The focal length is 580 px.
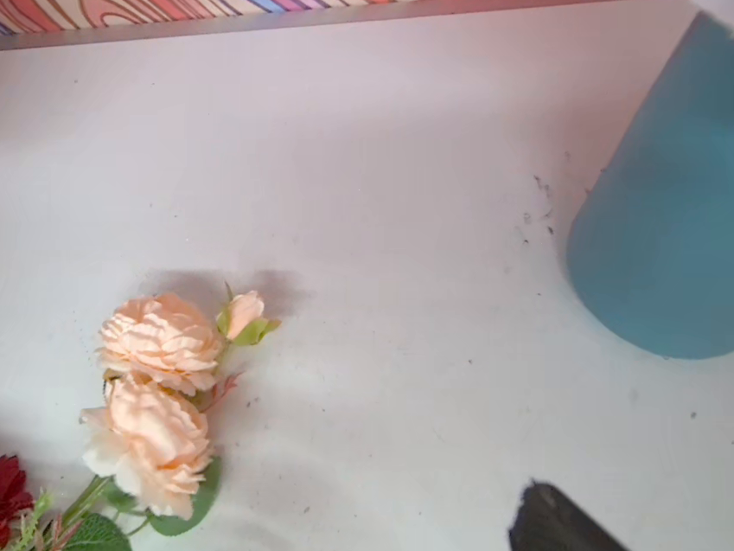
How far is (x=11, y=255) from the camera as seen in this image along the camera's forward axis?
405 mm

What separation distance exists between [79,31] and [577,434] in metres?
0.523

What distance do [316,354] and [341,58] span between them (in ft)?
0.757

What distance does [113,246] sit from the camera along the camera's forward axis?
40.6 centimetres

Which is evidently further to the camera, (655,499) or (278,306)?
(278,306)

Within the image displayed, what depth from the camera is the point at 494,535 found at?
337mm

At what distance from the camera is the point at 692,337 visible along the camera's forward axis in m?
0.337

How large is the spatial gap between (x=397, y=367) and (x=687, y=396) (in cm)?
14.7

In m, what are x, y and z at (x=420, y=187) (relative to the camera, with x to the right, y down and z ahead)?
(0.033, -0.058, 0.415)

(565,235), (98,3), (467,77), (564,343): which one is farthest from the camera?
(98,3)

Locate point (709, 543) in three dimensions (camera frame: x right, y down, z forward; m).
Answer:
(0.153, 0.113, 0.336)

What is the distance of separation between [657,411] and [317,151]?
24.7 cm

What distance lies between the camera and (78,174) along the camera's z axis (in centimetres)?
43.2

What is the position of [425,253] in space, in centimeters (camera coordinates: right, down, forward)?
(3.4, -1.5, 39.6)

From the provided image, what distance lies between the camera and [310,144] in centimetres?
43.3

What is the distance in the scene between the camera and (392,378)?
366mm

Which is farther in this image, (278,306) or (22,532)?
(278,306)

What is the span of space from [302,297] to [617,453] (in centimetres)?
18.4

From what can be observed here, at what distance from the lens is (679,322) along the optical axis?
1.075ft

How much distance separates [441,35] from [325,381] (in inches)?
10.74

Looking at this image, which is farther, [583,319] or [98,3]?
[98,3]

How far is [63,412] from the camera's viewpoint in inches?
14.21

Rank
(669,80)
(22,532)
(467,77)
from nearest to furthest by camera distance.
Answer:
(669,80)
(22,532)
(467,77)
